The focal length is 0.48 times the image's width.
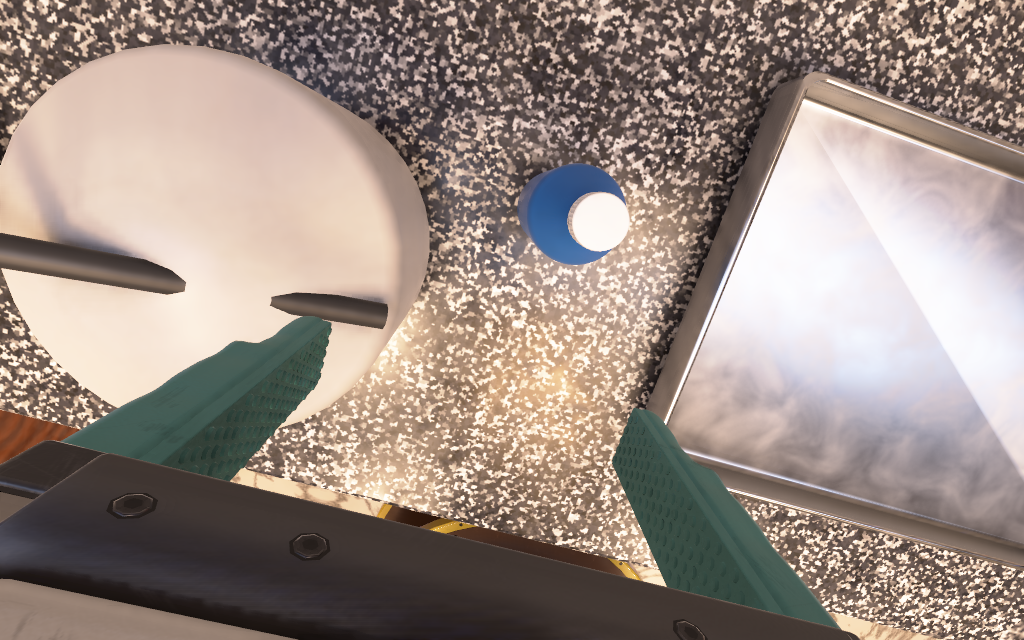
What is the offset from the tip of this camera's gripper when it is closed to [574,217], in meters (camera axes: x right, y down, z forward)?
(0.046, -0.083, 0.091)

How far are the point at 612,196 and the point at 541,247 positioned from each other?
8.7 centimetres

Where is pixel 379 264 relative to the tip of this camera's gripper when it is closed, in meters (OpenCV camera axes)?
(-0.066, -0.060, 0.116)

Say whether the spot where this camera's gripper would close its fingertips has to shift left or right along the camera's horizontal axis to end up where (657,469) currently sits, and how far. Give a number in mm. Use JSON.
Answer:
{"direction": "right", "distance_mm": 56}

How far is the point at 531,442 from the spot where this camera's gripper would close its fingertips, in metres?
0.382

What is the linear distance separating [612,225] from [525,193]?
0.151m

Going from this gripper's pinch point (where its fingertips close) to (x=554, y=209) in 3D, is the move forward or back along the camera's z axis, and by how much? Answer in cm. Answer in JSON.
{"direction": "forward", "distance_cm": 13.6}

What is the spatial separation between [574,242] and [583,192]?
0.031 m

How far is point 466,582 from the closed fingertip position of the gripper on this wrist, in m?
0.120

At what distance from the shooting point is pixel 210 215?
0.813 feet

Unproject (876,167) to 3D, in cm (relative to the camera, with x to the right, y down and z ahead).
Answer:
(34.0, -14.2, 47.4)

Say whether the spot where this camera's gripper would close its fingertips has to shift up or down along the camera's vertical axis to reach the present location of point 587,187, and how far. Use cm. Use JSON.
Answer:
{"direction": "up", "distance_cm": 10.9}

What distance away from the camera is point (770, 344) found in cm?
51.3

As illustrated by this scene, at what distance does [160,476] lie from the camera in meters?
0.065

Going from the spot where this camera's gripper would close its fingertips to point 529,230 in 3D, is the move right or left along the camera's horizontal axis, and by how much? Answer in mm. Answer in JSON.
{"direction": "right", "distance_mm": 24}

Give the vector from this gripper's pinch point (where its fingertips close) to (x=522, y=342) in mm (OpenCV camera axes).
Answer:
(23, -4, 337)

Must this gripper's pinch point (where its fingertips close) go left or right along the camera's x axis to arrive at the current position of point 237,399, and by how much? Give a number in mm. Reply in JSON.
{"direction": "left", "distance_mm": 47}

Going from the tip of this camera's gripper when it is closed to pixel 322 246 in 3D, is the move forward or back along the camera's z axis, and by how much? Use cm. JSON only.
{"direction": "forward", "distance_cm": 9.5}

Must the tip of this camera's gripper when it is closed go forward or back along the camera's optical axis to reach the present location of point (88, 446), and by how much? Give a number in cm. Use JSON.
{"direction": "back", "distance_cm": 10.2}

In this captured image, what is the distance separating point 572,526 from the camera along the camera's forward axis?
22.71 inches
